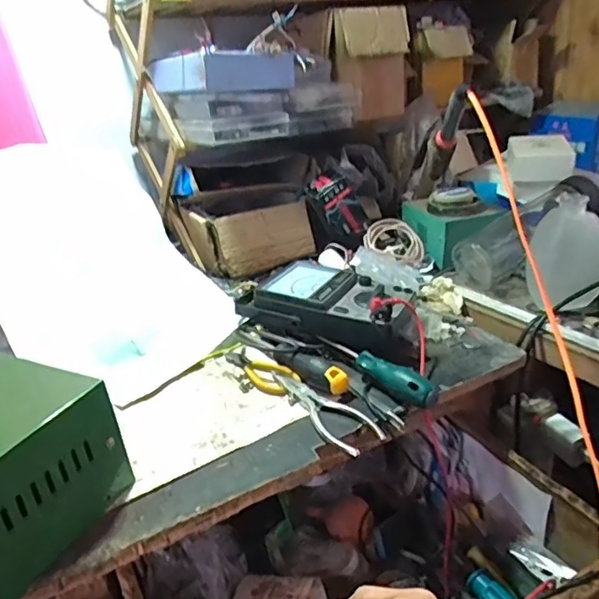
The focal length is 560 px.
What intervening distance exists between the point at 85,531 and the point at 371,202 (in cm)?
63.8

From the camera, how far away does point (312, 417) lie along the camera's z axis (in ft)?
1.717

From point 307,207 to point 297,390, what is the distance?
1.114 feet

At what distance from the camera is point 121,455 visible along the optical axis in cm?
45.7

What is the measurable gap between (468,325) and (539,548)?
0.245 metres

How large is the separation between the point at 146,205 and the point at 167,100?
17.2 centimetres

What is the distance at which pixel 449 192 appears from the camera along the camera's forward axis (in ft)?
2.514

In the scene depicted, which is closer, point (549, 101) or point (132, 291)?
point (132, 291)

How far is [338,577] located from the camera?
54.5 centimetres

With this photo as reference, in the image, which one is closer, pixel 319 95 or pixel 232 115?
pixel 232 115

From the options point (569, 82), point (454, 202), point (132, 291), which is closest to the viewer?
point (132, 291)

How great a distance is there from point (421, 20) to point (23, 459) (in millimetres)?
885

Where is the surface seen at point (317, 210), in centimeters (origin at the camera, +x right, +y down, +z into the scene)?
(2.6, -12.9, 80.8)

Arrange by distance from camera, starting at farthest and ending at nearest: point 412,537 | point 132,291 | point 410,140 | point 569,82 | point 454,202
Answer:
point 569,82 → point 410,140 → point 454,202 → point 132,291 → point 412,537

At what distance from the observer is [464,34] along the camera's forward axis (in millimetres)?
913

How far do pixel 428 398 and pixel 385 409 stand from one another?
4.1cm

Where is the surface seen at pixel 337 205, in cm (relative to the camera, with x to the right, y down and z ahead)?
(5.3, -13.3, 79.0)

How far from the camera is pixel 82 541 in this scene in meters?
0.421

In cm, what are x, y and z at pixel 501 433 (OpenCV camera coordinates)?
(24.2, 16.1, 67.1)

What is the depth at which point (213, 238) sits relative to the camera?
0.765 meters

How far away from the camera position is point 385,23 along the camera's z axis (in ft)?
2.606

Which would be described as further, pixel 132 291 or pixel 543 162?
pixel 543 162

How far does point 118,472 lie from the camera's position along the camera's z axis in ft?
1.501
